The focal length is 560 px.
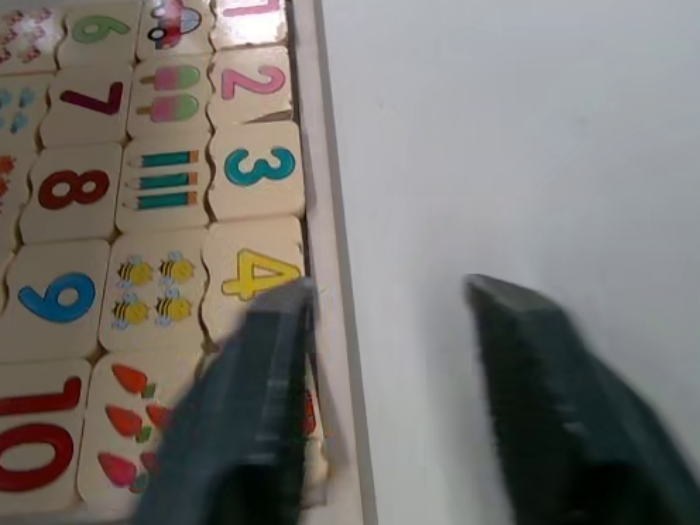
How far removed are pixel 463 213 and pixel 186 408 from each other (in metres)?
0.11

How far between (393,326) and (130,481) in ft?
0.24

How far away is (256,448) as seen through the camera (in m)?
0.06

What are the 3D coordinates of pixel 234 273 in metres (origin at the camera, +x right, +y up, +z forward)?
(-0.031, -0.003, 0.148)

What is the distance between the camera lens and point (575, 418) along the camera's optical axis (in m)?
0.06

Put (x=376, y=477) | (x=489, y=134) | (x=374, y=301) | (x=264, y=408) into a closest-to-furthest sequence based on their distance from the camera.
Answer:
(x=264, y=408) → (x=376, y=477) → (x=374, y=301) → (x=489, y=134)

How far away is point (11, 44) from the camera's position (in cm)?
19.8

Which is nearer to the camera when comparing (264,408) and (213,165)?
(264,408)

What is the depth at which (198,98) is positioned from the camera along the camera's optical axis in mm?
179

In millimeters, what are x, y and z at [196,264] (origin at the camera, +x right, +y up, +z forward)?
(-42, -1, 150)

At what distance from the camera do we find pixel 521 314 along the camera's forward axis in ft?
0.26

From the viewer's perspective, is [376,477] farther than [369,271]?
No

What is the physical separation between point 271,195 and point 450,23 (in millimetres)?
97

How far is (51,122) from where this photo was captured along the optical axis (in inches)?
6.93

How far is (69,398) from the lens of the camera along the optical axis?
0.13m

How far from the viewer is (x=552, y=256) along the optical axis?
15.2 cm

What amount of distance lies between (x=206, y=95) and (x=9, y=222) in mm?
73

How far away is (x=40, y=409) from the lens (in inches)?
5.15

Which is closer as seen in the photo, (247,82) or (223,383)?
(223,383)

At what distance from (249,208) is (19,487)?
0.09m

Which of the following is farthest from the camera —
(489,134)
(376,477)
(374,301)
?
(489,134)

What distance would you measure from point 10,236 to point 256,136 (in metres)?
0.08

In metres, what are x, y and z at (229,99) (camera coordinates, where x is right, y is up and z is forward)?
(-0.040, 0.054, 0.178)
